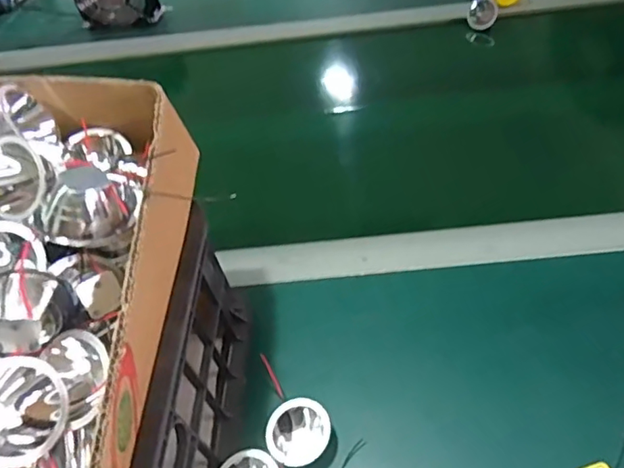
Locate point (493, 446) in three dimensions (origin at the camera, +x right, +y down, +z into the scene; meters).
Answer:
(0.136, 0.158, 0.384)

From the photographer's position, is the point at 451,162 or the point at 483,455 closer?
the point at 483,455

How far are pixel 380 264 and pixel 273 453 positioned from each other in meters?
0.193

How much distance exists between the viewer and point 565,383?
15.87 inches

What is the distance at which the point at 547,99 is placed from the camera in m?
1.260

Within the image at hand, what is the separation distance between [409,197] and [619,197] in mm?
626

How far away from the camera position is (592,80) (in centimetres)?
111.9

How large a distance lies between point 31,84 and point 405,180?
0.807m

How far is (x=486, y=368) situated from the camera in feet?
1.383

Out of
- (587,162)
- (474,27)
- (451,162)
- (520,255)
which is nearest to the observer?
(520,255)

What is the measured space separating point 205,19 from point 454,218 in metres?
0.628

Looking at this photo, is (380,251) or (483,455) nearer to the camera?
(483,455)

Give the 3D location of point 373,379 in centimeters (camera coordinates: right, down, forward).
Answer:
(5.2, 11.8, 42.9)

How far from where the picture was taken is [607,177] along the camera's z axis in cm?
125.7

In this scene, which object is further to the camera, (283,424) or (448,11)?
(448,11)

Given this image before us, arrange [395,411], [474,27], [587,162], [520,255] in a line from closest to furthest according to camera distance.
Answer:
1. [395,411]
2. [520,255]
3. [474,27]
4. [587,162]

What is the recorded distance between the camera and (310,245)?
51.8 cm

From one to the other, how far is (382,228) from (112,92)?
2.597 feet

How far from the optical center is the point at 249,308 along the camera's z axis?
48.1cm

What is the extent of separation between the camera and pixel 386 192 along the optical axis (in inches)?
42.31

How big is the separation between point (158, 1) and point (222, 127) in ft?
0.803

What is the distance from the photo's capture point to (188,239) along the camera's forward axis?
369 millimetres

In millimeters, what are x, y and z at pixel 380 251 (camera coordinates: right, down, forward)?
(67, 16, 498)
